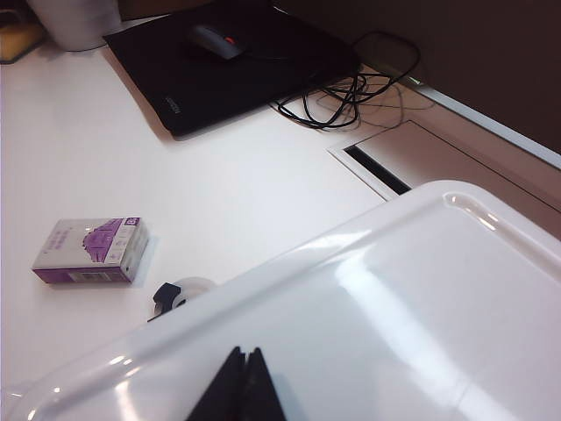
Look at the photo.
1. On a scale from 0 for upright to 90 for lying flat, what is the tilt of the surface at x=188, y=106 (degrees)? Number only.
87
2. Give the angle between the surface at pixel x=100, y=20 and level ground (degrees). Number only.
85
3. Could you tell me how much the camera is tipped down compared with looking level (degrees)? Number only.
45
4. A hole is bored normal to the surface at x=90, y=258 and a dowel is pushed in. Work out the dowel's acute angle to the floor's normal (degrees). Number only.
6
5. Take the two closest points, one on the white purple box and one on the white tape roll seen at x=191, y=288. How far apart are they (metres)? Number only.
0.036
